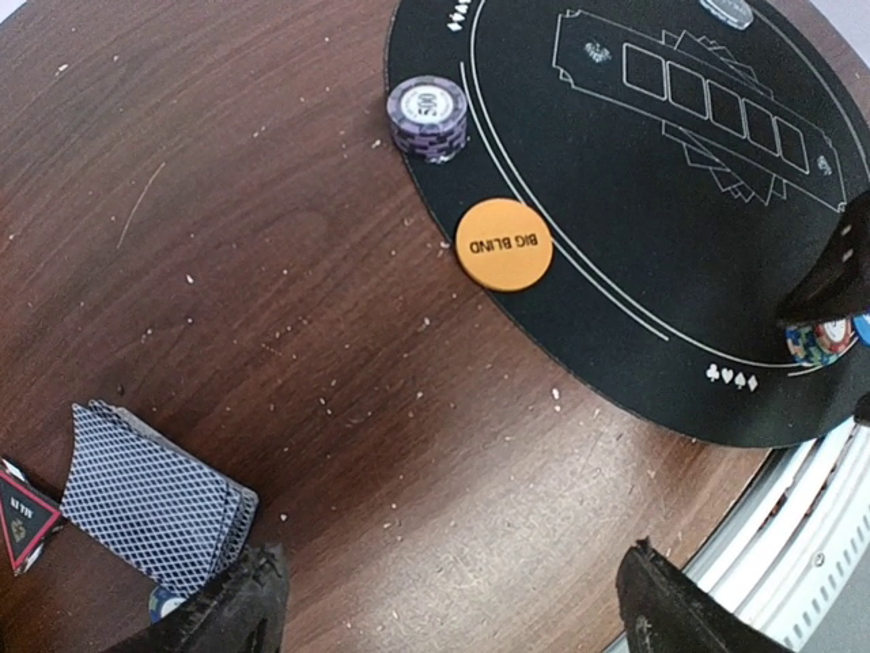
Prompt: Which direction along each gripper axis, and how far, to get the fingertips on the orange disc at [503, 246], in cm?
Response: Right by 2.4 centimetres; up by 3.5 centimetres; forward by 15.6 centimetres

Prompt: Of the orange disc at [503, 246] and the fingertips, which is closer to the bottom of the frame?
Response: The fingertips

